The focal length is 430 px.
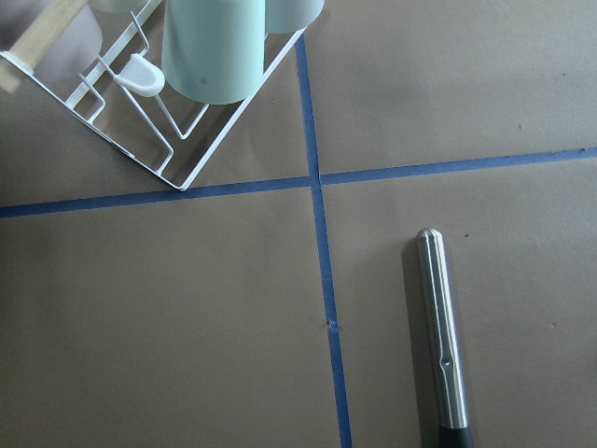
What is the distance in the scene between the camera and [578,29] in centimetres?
43.5

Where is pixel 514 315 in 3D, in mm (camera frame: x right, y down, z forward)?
(201, 82, 404)

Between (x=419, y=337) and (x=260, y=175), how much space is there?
0.687ft

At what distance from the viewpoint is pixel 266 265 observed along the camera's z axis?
15.66 inches

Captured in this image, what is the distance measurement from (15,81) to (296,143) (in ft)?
0.76

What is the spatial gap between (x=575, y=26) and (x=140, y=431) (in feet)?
1.86

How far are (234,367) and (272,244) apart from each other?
0.12 m

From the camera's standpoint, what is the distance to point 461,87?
0.42 metres

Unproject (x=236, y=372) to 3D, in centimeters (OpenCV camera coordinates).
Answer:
(-5.6, 13.1, 38.7)

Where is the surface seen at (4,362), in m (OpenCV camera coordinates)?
(-0.259, 0.119, 0.378)

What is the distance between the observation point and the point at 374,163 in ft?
1.35

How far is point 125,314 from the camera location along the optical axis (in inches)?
15.26

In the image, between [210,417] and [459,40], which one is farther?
[459,40]

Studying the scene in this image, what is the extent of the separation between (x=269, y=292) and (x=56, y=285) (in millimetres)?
190

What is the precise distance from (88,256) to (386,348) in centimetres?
28.3

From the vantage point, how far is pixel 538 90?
42.6 cm

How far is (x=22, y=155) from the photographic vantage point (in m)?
0.40

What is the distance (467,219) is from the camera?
41.1 centimetres

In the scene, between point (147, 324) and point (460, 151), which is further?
point (460, 151)

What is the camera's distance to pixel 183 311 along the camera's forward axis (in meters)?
0.39

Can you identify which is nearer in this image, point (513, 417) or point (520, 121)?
point (513, 417)
